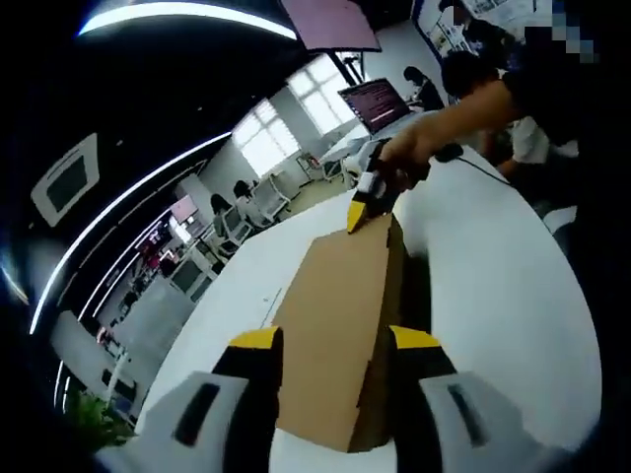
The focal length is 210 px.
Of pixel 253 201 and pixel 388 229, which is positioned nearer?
pixel 388 229

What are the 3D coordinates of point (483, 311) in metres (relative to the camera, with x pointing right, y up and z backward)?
(0.191, -0.089, -0.196)

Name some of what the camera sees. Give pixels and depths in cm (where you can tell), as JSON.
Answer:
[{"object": "plain brown cardboard shoe box", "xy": [336, 325], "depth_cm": 20.2}, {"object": "thin cable", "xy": [482, 168]}, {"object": "laptop", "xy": [380, 99], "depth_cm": 73.8}, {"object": "white table", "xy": [493, 315], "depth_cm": 18.3}]

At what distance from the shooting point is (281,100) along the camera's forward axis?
14.241 ft

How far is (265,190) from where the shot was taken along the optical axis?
3224 millimetres

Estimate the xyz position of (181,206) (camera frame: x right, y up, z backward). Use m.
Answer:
(-2.457, 0.565, -2.775)

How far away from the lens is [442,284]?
0.880 ft

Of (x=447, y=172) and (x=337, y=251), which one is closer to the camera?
(x=337, y=251)

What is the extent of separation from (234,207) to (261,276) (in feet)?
8.18

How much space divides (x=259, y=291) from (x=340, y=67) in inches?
38.38

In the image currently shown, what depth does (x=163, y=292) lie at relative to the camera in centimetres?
77.8

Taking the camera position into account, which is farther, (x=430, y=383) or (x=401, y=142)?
(x=401, y=142)

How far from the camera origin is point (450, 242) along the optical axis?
0.32 metres

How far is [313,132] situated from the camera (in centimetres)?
469.6

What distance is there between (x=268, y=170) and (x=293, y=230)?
540.9 centimetres

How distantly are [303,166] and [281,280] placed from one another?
5.12 metres

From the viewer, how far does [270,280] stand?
1.928 ft

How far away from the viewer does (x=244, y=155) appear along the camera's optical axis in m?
5.43
